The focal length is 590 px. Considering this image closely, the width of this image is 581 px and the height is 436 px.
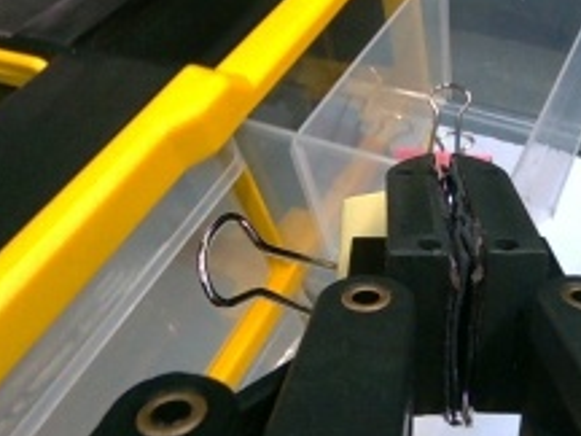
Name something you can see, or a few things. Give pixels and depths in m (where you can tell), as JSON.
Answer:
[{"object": "clear drawer", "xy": [517, 39]}, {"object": "binder clip", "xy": [364, 227], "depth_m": 0.105}]

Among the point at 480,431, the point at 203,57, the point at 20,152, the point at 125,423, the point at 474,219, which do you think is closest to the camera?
the point at 125,423

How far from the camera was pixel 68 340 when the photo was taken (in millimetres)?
155

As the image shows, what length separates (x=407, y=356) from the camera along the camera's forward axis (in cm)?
6.3

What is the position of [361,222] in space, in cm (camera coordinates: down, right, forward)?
(0.1, 1.3, 10.7)

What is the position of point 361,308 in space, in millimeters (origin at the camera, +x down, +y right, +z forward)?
(11, 9, 72)

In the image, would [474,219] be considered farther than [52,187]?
No

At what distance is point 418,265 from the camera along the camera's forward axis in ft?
0.262

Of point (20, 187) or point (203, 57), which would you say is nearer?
point (20, 187)

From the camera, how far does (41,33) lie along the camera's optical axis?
214mm

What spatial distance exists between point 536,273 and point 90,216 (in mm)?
112

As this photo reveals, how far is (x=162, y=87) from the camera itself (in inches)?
6.95

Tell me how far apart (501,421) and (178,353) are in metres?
0.272

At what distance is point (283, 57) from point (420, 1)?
0.244 ft

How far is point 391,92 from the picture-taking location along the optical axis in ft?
0.755

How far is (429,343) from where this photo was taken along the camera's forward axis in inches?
3.22

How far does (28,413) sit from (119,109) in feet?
0.268

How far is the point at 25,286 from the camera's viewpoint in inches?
5.65
